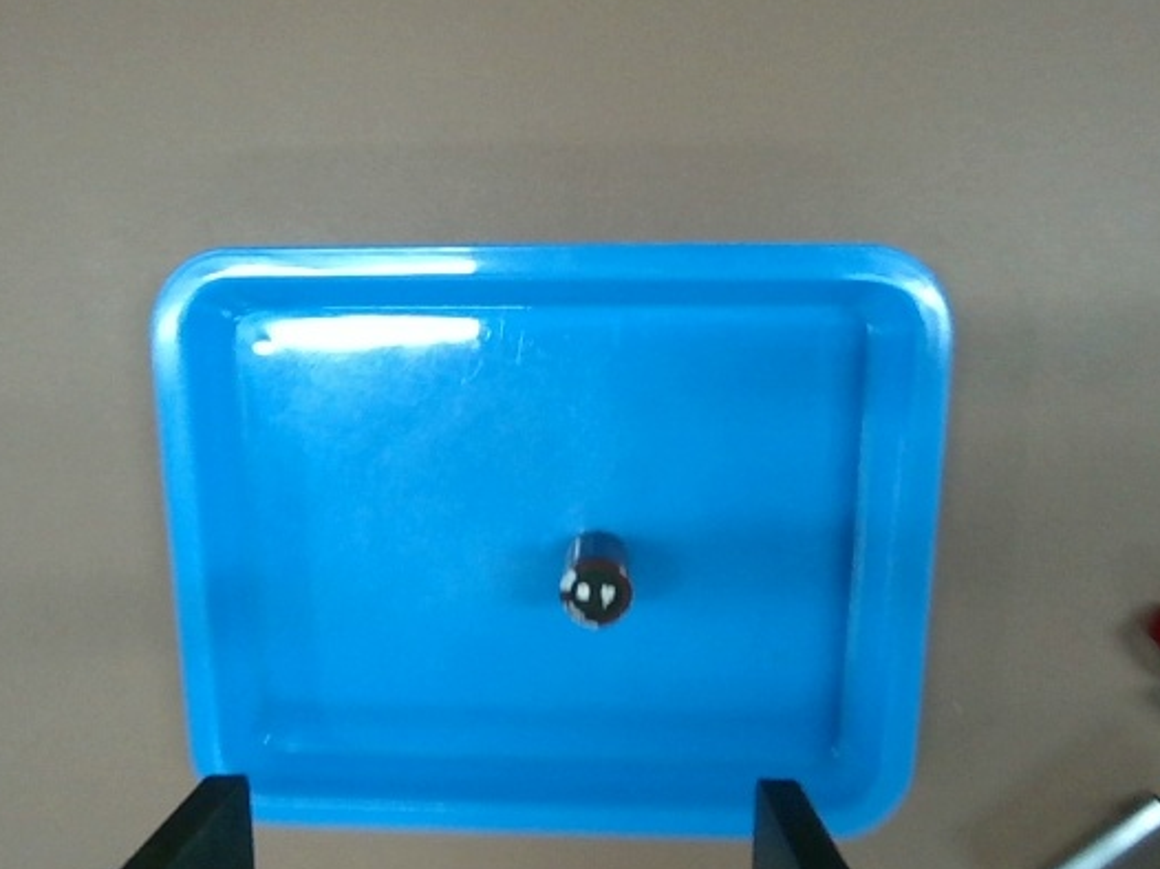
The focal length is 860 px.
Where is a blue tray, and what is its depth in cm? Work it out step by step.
Pixel: (199, 519)
Opposite edges: (170, 541), (933, 541)
Size in the image = 933 - 170 = 763 px
Physical size ≈ 33.4 cm
Distance from the camera = focal length · physical size / size in the image = 860 · 33.4 / 763 = 37.6 cm
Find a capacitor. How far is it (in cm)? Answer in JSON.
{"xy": [594, 581], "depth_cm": 35.2}
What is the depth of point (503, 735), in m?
0.42
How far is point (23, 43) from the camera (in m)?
0.36
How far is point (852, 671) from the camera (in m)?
0.40
